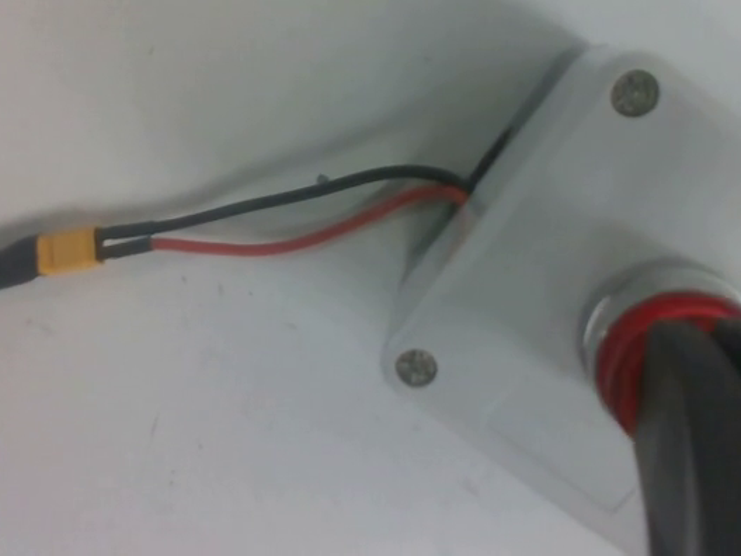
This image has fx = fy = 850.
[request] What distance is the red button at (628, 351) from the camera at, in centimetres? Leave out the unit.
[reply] 12.6
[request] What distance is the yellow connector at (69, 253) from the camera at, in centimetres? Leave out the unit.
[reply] 21.8
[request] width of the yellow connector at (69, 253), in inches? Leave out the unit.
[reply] 0.4
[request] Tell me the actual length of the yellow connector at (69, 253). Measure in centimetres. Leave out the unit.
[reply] 1.6
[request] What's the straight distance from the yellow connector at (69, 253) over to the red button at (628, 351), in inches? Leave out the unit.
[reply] 5.8
